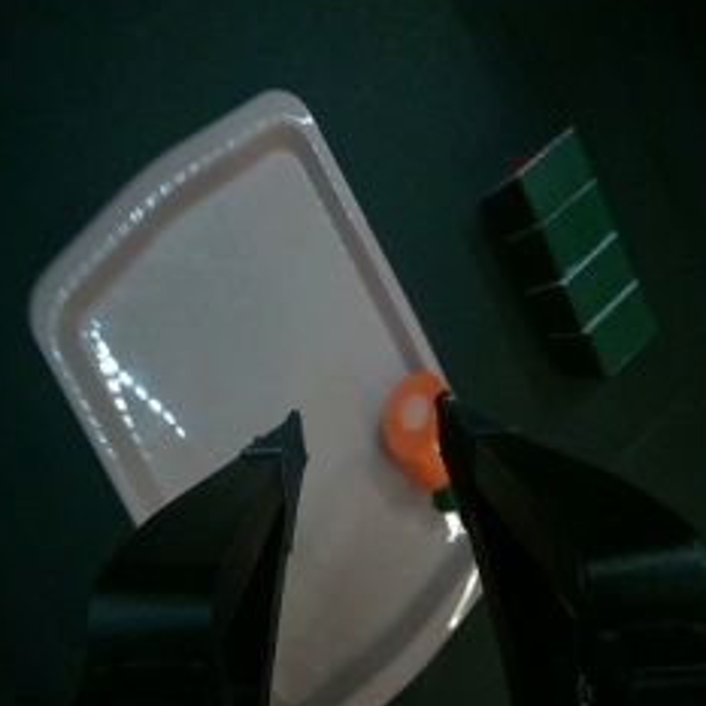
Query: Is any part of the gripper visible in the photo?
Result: Yes, two dark gripper fingers can be seen at the bottom.
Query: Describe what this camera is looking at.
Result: A pale, shallow tray with rounded corners lies at an angle on a dark green surface, with an orange object with a green tip resting in it. To the right of the tray is a green, block-like object split into four sections. Two dark gripper fingers reach in from the bottom, and the lighting is dim.
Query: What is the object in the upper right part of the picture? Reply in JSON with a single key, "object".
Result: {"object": "green block-like object in four sections"}
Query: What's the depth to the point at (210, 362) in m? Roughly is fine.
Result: Approximately 0.24 m
